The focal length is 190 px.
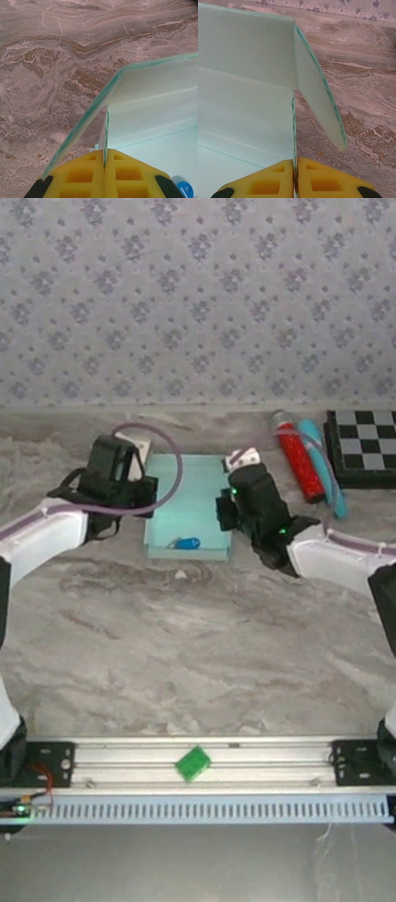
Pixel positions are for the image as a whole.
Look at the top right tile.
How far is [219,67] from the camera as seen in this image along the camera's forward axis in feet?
0.305

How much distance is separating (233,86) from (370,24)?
0.313m

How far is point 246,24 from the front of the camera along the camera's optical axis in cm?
6.7

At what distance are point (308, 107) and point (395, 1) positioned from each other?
26.1 cm

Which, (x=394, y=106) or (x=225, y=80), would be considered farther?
(x=394, y=106)

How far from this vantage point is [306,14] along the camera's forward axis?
350 mm

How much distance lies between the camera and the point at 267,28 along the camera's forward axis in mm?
65

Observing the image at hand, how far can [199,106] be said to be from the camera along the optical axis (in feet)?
0.450

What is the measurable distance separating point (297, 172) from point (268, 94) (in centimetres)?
4.1

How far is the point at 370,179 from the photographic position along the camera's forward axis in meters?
0.196

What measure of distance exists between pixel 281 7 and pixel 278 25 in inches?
13.78

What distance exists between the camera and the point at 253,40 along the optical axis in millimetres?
71

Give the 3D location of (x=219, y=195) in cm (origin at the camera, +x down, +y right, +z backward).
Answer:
(3.2, -2.5, -6.0)

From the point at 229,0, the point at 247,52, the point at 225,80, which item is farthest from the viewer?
the point at 229,0

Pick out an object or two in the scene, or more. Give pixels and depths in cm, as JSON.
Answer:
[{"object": "box", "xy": [222, 79], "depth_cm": 10.0}]

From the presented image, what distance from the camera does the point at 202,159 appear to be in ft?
0.671

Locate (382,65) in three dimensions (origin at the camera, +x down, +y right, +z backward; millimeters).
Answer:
(-51, 130, -281)

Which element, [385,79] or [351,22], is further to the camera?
[351,22]
